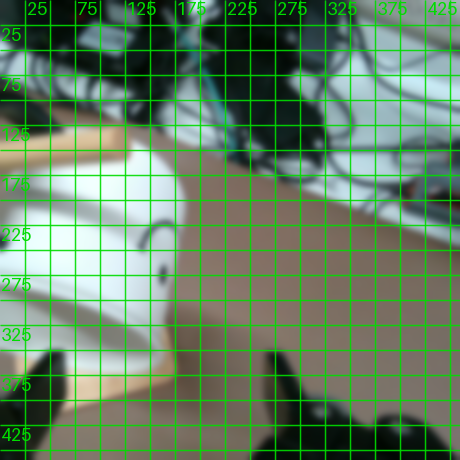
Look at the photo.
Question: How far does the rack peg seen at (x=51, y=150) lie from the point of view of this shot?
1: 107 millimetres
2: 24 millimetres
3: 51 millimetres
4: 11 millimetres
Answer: 1

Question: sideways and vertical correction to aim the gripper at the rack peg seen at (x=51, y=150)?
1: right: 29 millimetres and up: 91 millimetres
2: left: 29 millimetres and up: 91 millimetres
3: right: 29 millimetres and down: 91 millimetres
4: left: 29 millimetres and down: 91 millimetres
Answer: 2

